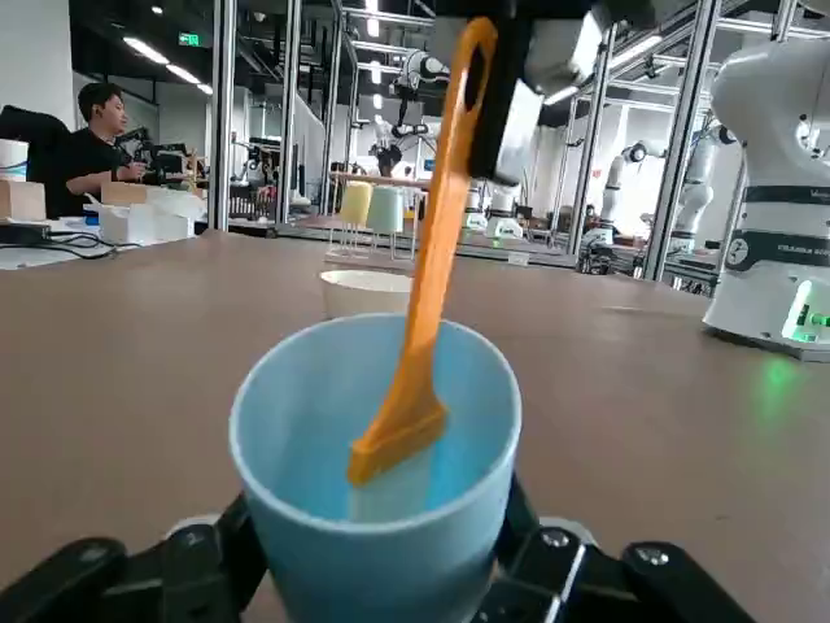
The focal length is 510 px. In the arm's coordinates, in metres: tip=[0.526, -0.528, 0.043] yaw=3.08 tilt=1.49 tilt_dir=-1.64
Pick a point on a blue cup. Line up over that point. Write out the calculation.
Blue cup: pixel (376, 561)
Where the gripper would land: (390, 482)
Offset right in the picture ≈ 0.000 m
Offset up in the picture ≈ -0.063 m
Picture right, in the arm's axes = (cos(yaw), sin(yaw)) = (cos(3.08), sin(3.08)) = (-0.998, 0.062)
Picture up, in the arm's axes = (-sin(yaw), cos(yaw)) = (-0.062, -0.998)
Move = offset right × picture right + offset up × picture up = 0.000 × (-0.998, 0.062) + (-0.063) × (-0.062, -0.998) = (0.004, 0.063) m
Target = tip + move = (0.526, -0.528) + (0.004, 0.063) = (0.530, -0.465) m
Distance to move = √(0.004² + 0.063²) = 0.063 m
Lined up already (within 0.02 m)? 0.063 ≥ 0.02, so no
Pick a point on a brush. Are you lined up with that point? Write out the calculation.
Brush: pixel (428, 271)
Where the gripper would land: (390, 482)
Offset right in the picture ≈ 0.004 m
Offset up in the picture ≈ -0.022 m, ignoring height (the point only appears above the landing spot because of the viewpoint)
Picture right, in the arm's axes = (cos(yaw), sin(yaw)) = (cos(3.08), sin(3.08)) = (-0.998, 0.062)
Picture up, in the arm's axes = (-sin(yaw), cos(yaw)) = (-0.062, -0.998)
Move = offset right × picture right + offset up × picture up = 0.004 × (-0.998, 0.062) + (-0.022) × (-0.062, -0.998) = (-0.003, 0.022) m
Target = tip + move = (0.526, -0.528) + (-0.003, 0.022) = (0.523, -0.506) m
Distance to move = √((-0.003)² + 0.022²) = 0.022 m
Lined up (within 0.02 m)? 0.022 ≥ 0.02, so no
